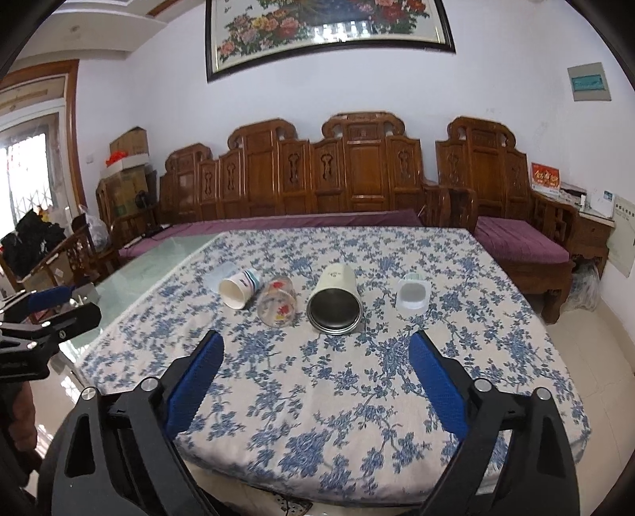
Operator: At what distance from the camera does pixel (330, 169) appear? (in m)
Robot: 1.46 metres
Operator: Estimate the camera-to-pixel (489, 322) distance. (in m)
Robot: 0.37 metres
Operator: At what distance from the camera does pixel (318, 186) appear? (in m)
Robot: 1.50 metres
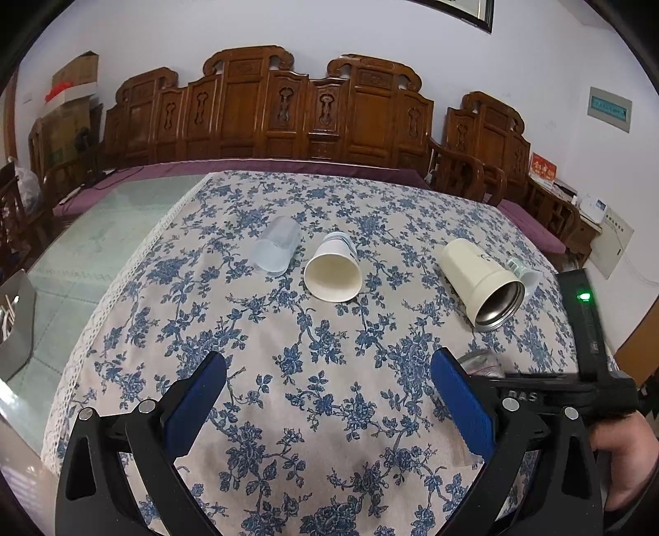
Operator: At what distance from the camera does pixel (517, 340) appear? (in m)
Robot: 0.30 metres
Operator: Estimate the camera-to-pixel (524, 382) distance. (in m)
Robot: 0.12 metres
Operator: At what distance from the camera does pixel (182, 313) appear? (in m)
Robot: 0.28 metres
